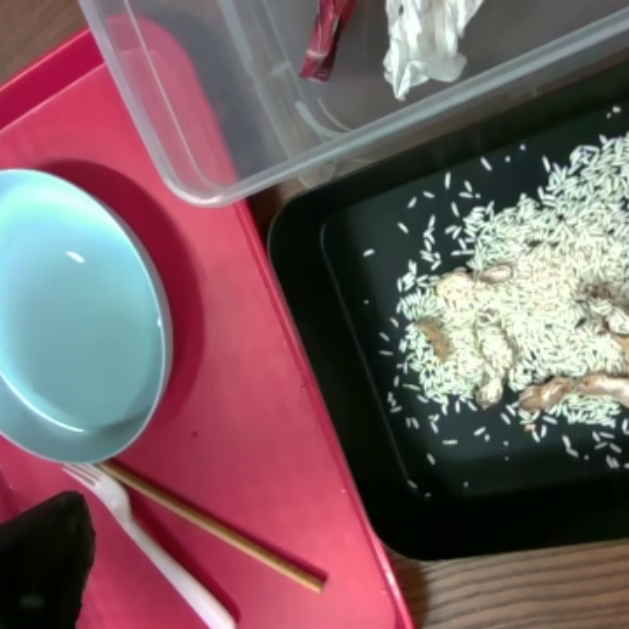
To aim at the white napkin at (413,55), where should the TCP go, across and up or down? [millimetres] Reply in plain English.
19 millimeters right and 71 millimeters up in the tool frame.

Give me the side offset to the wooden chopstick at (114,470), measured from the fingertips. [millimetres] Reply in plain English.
Probably 166 millimeters left.

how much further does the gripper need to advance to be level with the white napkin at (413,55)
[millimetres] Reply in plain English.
Around 184 millimeters to go.

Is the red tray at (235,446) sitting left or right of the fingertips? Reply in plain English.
Left, I think.

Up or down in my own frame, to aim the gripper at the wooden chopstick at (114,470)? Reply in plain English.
For pointing at the wooden chopstick at (114,470), the required vertical shift in the gripper's frame is down.

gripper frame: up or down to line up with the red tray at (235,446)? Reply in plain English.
For pointing at the red tray at (235,446), the required vertical shift in gripper coordinates is down.

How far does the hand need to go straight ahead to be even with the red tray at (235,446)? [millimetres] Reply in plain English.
Around 206 millimeters to go.

